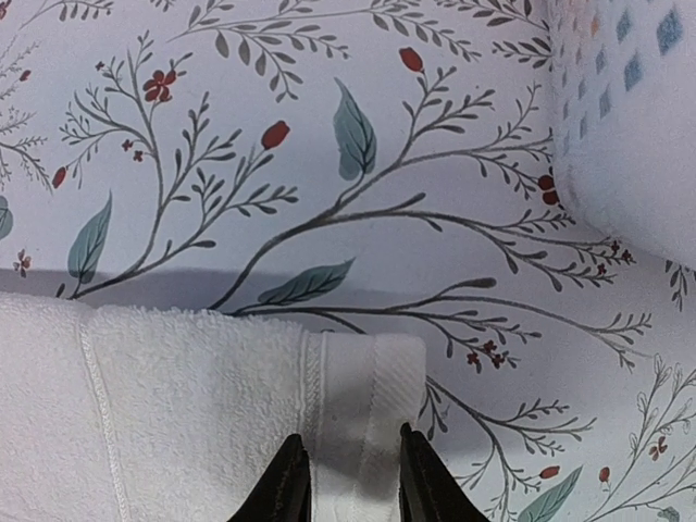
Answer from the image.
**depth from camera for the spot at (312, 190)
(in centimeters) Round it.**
roughly 11 centimeters

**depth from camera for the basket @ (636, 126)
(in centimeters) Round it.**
roughly 5 centimeters

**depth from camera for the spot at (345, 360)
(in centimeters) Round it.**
roughly 9 centimeters

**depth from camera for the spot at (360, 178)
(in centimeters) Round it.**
roughly 11 centimeters

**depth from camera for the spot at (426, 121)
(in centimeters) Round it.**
roughly 11 centimeters

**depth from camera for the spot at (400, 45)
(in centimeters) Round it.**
roughly 11 centimeters

